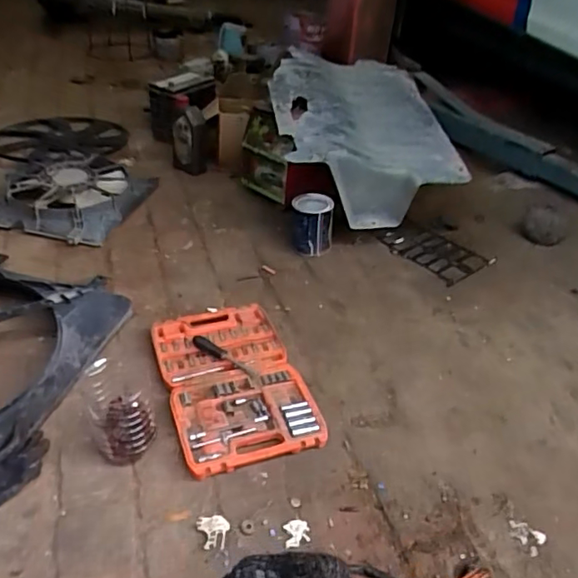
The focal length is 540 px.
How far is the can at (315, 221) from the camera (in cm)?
141.2
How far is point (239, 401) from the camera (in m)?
1.026
